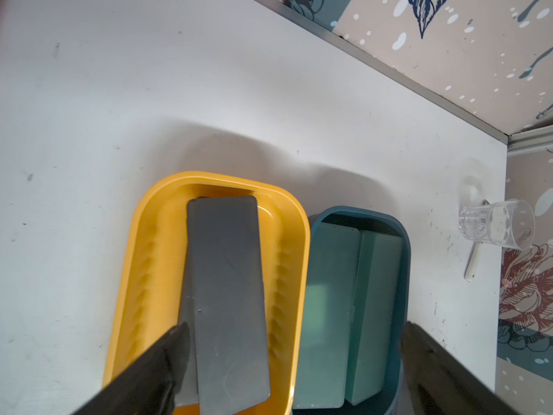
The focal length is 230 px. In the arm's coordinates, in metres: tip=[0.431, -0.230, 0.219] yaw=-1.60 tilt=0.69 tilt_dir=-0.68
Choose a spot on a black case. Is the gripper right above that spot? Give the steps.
Black case: pixel (226, 287)
Spot straight below the gripper: (228, 268)
Error right in the picture ≈ -0.002 m
Error up in the picture ≈ -0.017 m
Picture right, in the arm's axes = (cos(yaw), sin(yaw)) = (cos(-1.60), sin(-1.60)) = (-0.029, -1.000)
Picture up, in the arm's axes = (-sin(yaw), cos(yaw)) = (1.000, -0.029)
Move = error right · picture right + error up · picture up = -0.002 · (-0.029, -1.000) + (-0.017) · (1.000, -0.029) = (-0.017, 0.002) m
Target = tip + move = (0.431, -0.230) + (-0.017, 0.002) = (0.414, -0.228) m
Distance to move = √((-0.017)² + 0.002²) = 0.017 m
Lined up (within 0.02 m)? 0.017 < 0.02, so yes
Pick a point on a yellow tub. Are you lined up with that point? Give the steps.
Yellow tub: pixel (140, 251)
Spot straight below the gripper: (228, 268)
Error right in the picture ≈ -0.074 m
Error up in the picture ≈ 0.017 m
Picture right, in the arm's axes = (cos(yaw), sin(yaw)) = (cos(-1.60), sin(-1.60)) = (-0.029, -1.000)
Picture up, in the arm's axes = (-sin(yaw), cos(yaw)) = (1.000, -0.029)
Move = error right · picture right + error up · picture up = -0.074 · (-0.029, -1.000) + 0.017 · (1.000, -0.029) = (0.019, 0.074) m
Target = tip + move = (0.431, -0.230) + (0.019, 0.074) = (0.450, -0.156) m
Distance to move = √(0.019² + 0.074²) = 0.076 m
Lined up (within 0.02 m)? 0.076 ≥ 0.02, so no
